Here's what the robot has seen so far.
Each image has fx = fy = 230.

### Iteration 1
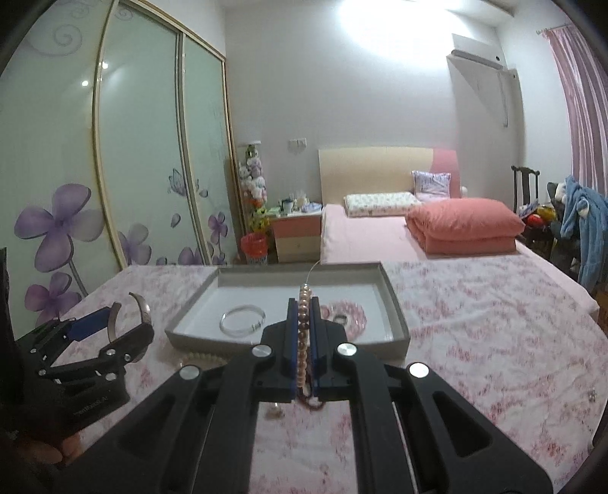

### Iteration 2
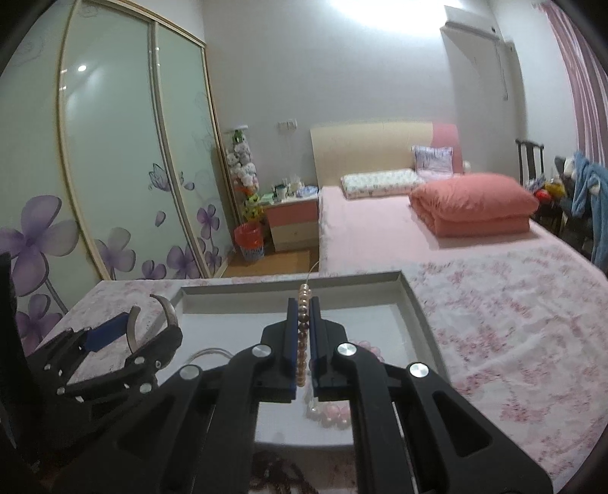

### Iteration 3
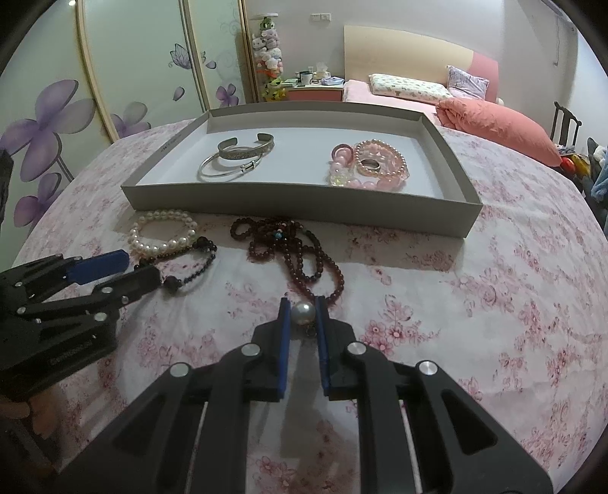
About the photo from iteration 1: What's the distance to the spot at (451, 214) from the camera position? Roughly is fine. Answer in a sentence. The camera is 110cm from the spot at (451, 214).
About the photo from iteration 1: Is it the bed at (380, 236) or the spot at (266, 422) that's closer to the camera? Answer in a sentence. The spot at (266, 422) is closer to the camera.
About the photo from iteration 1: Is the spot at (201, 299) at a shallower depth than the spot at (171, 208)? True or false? true
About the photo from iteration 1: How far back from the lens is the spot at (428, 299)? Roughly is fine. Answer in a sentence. It's about 35cm away.
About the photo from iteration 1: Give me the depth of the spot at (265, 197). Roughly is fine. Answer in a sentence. I'd say 227cm.
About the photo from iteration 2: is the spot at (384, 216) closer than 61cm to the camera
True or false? false
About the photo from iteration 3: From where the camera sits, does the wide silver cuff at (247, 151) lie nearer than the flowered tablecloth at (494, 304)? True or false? false
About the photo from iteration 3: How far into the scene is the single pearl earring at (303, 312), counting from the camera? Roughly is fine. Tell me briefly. Approximately 12cm.
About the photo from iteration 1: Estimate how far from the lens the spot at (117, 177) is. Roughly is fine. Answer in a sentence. It's 87cm away.
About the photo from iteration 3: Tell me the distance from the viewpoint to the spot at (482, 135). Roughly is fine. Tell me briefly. Estimated at 75cm.
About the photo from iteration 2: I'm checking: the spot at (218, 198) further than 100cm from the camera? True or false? true
